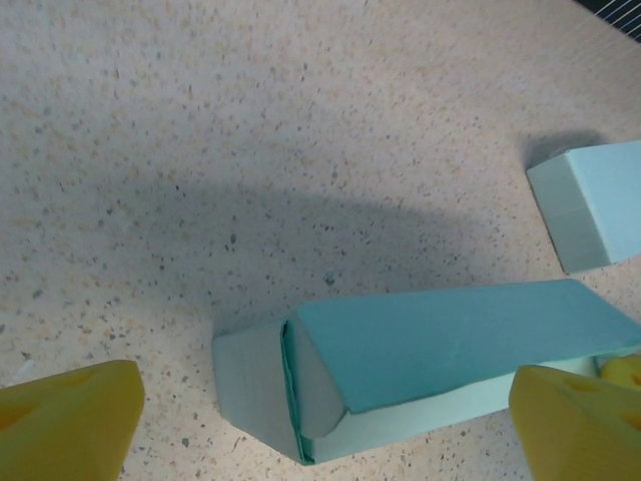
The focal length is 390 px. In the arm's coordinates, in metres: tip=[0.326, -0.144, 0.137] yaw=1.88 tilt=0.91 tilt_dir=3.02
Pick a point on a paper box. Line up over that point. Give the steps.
Paper box: pixel (451, 341)
Where the gripper would land: (251, 379)
Gap right in the image ≈ 0.054 m
Gap up in the image ≈ 0.012 m
Image right, in the arm's axes = (cos(yaw), sin(yaw)) = (cos(1.88), sin(1.88)) = (-0.304, 0.953)
Image up, in the arm's axes = (-sin(yaw), cos(yaw)) = (-0.953, -0.304)
Move = gap right × image right + gap up × image up = 0.054 × (-0.304, 0.953) + 0.012 × (-0.953, -0.304) = (-0.028, 0.048) m
Target = tip + move = (0.326, -0.144) + (-0.028, 0.048) = (0.298, -0.096) m
Length of the move = √((-0.028)² + 0.048²) = 0.056 m
Lined up before moving (within 0.02 m)? 0.056 ≥ 0.02, so no
